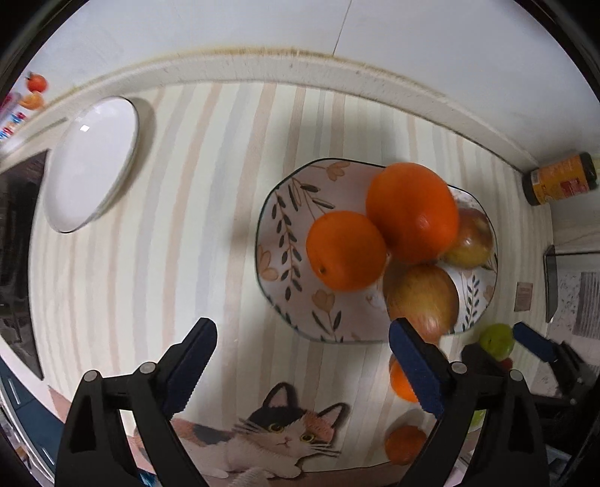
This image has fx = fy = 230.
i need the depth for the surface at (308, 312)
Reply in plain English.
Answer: From the viewpoint of this photo, the surface at (308, 312) is 0.190 m away.
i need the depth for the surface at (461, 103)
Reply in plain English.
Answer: From the viewpoint of this photo, the surface at (461, 103) is 0.193 m away.
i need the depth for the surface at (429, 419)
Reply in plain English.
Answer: From the viewpoint of this photo, the surface at (429, 419) is 0.218 m away.
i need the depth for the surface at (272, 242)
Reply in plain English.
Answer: From the viewpoint of this photo, the surface at (272, 242) is 0.186 m away.
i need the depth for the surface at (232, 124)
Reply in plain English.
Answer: From the viewpoint of this photo, the surface at (232, 124) is 0.206 m away.
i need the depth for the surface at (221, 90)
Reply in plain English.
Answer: From the viewpoint of this photo, the surface at (221, 90) is 0.205 m away.
